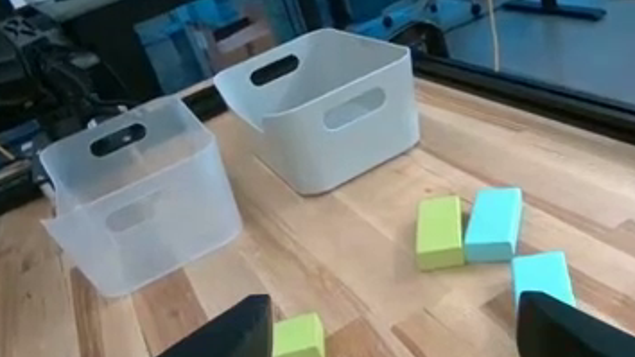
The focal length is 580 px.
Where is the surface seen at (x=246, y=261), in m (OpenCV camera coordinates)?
(-0.053, 0.063, 0.444)

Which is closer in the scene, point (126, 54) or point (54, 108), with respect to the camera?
point (54, 108)

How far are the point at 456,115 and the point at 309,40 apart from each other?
19.1 cm

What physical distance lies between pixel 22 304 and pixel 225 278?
0.629 feet

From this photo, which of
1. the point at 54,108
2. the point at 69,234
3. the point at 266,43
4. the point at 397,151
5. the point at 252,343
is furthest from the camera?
the point at 266,43

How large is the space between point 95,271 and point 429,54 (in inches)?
17.26

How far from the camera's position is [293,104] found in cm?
65.9

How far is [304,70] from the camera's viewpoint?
654 mm

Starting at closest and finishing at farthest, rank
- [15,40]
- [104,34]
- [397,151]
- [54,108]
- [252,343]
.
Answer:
[252,343] → [397,151] → [15,40] → [54,108] → [104,34]

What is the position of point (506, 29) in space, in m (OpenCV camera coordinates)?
(1.080, -0.844, 3.317)

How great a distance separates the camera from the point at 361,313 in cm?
35.3

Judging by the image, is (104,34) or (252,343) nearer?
(252,343)

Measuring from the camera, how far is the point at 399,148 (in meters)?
0.511

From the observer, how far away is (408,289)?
359 millimetres

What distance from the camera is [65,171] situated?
0.583m

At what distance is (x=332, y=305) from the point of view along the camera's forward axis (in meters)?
0.368

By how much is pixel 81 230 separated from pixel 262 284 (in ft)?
0.445

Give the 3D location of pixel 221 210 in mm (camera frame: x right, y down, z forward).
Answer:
(-75, 26, 464)

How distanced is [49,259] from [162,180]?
0.655 feet

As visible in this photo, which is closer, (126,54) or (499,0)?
(126,54)

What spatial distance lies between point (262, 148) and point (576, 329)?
523mm

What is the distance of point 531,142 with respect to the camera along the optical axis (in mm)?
465

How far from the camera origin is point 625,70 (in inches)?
96.35
